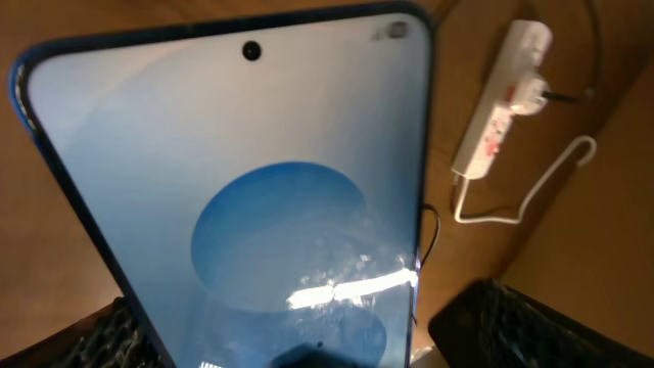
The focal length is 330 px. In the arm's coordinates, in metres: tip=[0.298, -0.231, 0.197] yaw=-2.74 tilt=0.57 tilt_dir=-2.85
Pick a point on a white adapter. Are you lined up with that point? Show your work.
White adapter: at (512, 97)
Where the gripper would land: (177, 112)
Gap right in the image ≈ 0.359 m
Gap up in the image ≈ -0.023 m (as if seen from straight overhead; perspective puts the point's pixel above the landing spot)
Image right, in the arm's axes = (cos(yaw), sin(yaw)) = (cos(-2.74), sin(-2.74)) = (-0.920, -0.391)
Image up, in the arm's axes = (-sin(yaw), cos(yaw)) = (0.391, -0.920)
Move = gap right × image right + gap up × image up = 0.359 × (-0.920, -0.391) + (-0.023) × (0.391, -0.920) = (-0.339, -0.119) m
New position = tip + move = (0.298, -0.231) + (-0.339, -0.119) = (-0.041, -0.350) m
Distance to move = √((-0.339)² + (-0.119)²) = 0.359 m
Lined up (within 0.02 m)? 0.359 ≥ 0.02, so no
